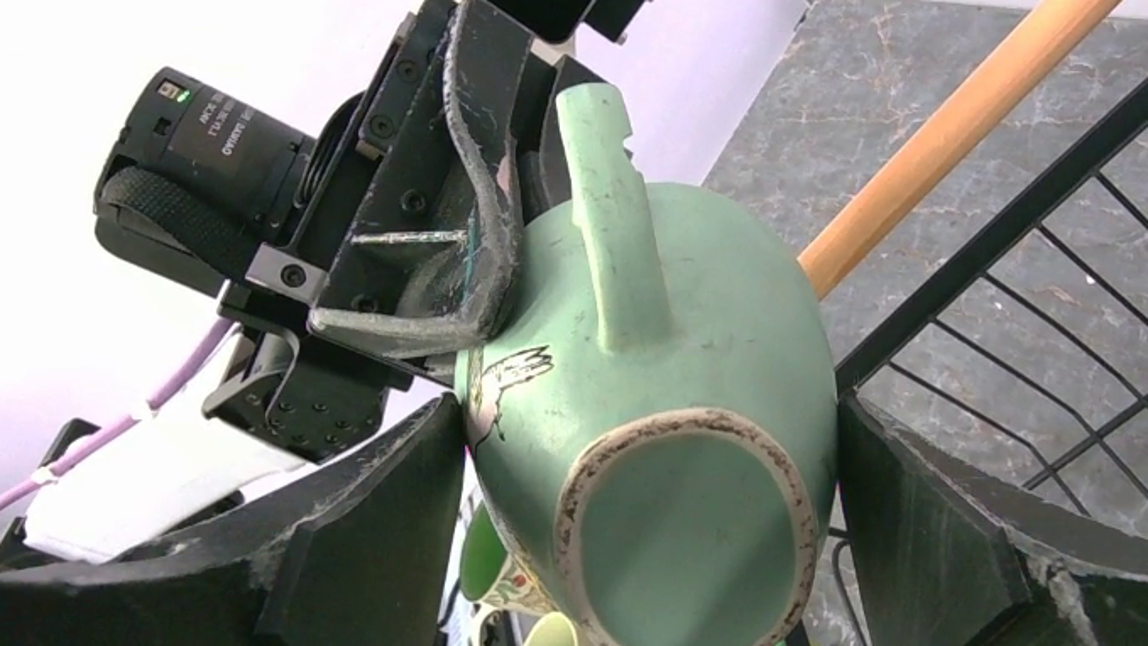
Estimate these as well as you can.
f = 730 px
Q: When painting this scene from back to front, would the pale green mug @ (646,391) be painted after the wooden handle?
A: Yes.
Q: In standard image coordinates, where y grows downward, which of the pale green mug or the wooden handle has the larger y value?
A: The pale green mug.
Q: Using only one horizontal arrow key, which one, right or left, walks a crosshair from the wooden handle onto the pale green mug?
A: Left.
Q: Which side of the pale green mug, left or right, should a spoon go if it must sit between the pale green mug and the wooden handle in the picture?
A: Right.
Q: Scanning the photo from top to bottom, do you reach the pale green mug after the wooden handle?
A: Yes.
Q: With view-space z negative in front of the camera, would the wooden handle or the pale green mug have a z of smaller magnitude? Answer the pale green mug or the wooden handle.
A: The pale green mug.
